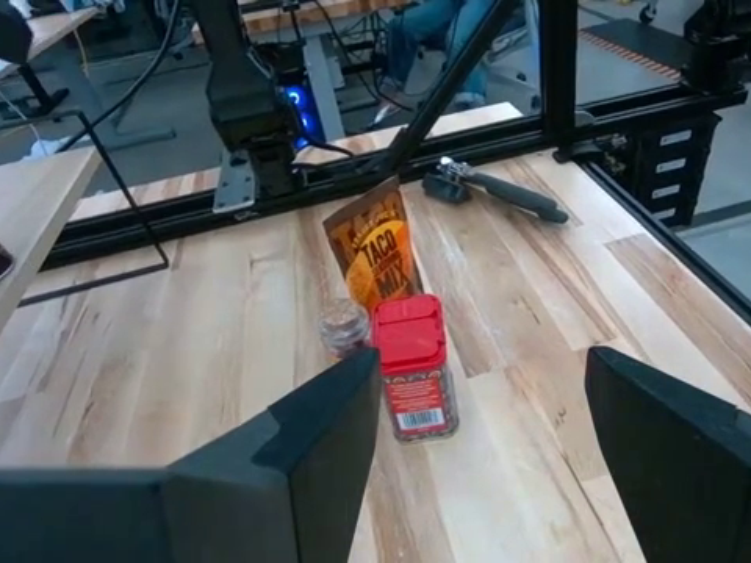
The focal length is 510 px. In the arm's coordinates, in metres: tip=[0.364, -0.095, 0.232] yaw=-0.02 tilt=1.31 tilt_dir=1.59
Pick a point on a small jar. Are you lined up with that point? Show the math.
Small jar: pixel (344, 327)
Spot straight below the gripper: below the image
Error right in the image ≈ -0.107 m
Error up in the image ≈ 0.213 m
Image right, in the arm's axes = (cos(yaw), sin(yaw)) = (cos(-0.02), sin(-0.02)) = (1.000, -0.020)
Image up, in the arm's axes = (-sin(yaw), cos(yaw)) = (0.020, 1.000)
Move = error right × image right + error up × image up = -0.107 × (1.000, -0.020) + 0.213 × (0.020, 1.000) = (-0.103, 0.215) m
Target = tip + move = (0.364, -0.095) + (-0.103, 0.215) = (0.261, 0.120) m
Distance to move = √((-0.103)² + 0.215²) = 0.238 m
Lined up (within 0.02 m)? 0.238 ≥ 0.02, so no
